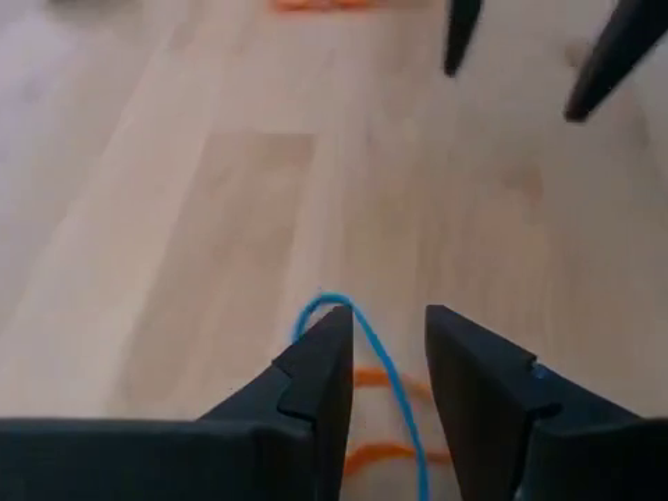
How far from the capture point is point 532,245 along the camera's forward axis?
162 mm

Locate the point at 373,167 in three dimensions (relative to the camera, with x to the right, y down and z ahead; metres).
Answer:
(0.017, -0.034, 0.186)

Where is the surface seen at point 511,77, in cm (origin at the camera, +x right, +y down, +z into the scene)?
(8.3, -8.1, 20.8)

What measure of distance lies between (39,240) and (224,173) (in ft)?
0.250

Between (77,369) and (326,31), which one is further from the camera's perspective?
(326,31)

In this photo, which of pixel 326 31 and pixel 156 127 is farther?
pixel 326 31

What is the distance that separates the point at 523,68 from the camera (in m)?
0.210

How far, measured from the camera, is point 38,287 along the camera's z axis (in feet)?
0.551

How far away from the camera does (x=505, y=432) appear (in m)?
0.063

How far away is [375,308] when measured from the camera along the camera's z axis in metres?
0.154

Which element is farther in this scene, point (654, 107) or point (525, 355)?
point (654, 107)

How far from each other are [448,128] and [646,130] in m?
0.083

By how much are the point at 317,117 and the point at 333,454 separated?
15.9 centimetres

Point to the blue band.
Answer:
(388, 390)

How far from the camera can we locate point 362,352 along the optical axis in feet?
0.480

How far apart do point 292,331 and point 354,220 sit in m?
0.049

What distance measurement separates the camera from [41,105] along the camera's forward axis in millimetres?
221

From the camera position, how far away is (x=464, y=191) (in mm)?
177
